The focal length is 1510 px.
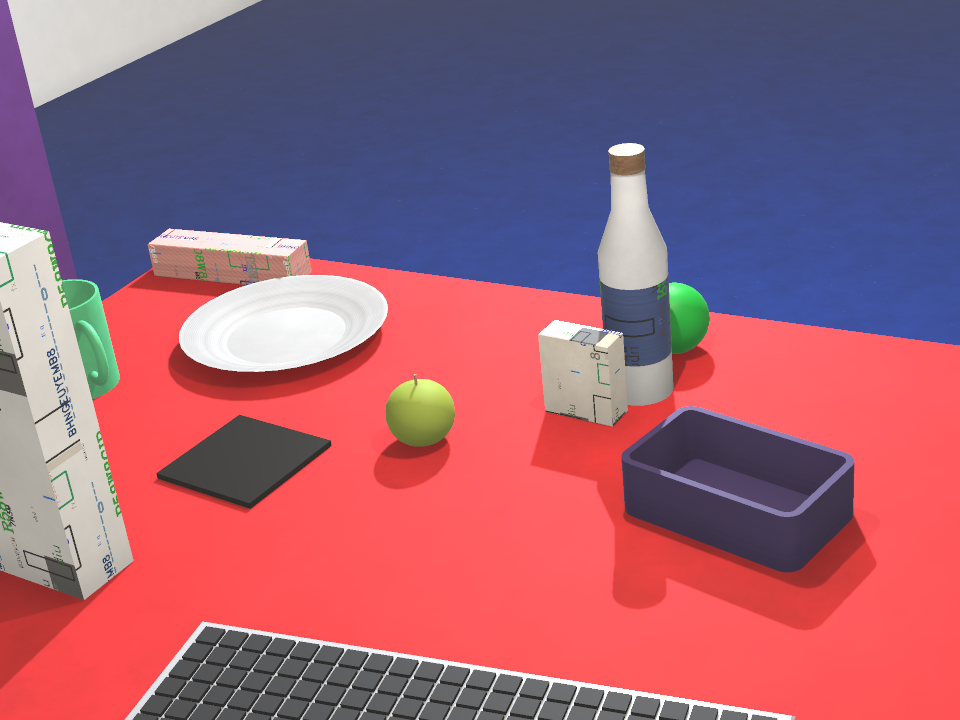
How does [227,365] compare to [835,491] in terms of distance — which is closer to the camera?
[835,491]

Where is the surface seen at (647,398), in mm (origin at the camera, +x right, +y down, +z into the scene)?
(149, 34, 1341)

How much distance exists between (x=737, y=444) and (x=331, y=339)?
47.1 centimetres

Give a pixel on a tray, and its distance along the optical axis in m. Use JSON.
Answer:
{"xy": [743, 474], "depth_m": 1.226}

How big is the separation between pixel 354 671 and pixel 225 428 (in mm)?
396

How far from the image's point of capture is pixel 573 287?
3018mm

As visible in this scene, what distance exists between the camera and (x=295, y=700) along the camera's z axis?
3.332ft

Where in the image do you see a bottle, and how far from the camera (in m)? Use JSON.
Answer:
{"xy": [636, 280], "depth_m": 1.286}

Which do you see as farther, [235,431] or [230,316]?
[230,316]

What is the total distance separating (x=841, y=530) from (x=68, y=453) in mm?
587

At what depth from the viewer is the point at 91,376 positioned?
56.87 inches

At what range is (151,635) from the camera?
1122 millimetres

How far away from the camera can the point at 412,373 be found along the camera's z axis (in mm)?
1440

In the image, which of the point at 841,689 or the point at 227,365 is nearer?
the point at 841,689

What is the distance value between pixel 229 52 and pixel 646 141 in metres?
1.656

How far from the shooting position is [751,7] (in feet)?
15.119

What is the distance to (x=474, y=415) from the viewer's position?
1359 millimetres

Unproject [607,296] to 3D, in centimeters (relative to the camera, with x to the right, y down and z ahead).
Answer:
(11.1, -5.5, 130.7)

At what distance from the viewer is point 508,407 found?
1.365 m
